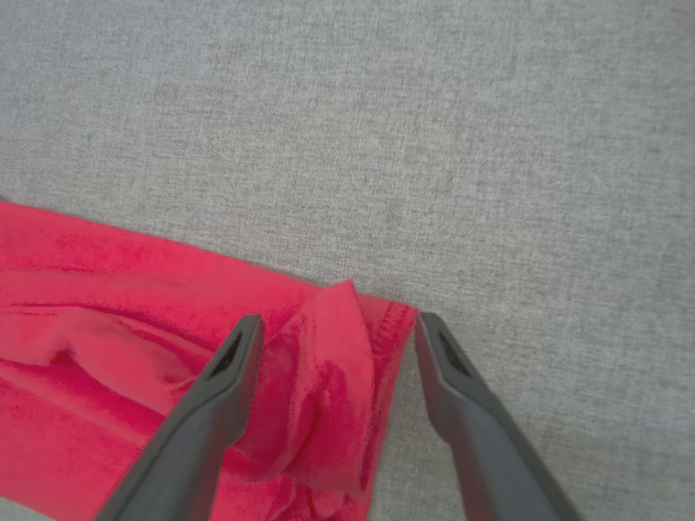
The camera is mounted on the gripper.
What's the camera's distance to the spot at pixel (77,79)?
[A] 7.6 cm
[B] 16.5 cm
B

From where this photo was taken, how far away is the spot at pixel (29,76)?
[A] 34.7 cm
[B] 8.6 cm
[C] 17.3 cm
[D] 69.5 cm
C

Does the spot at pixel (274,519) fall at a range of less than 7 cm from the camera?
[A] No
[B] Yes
A

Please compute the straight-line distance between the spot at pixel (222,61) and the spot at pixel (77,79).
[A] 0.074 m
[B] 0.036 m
A

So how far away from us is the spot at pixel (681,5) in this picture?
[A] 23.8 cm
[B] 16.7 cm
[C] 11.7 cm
C

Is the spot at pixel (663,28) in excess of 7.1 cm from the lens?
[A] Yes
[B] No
A

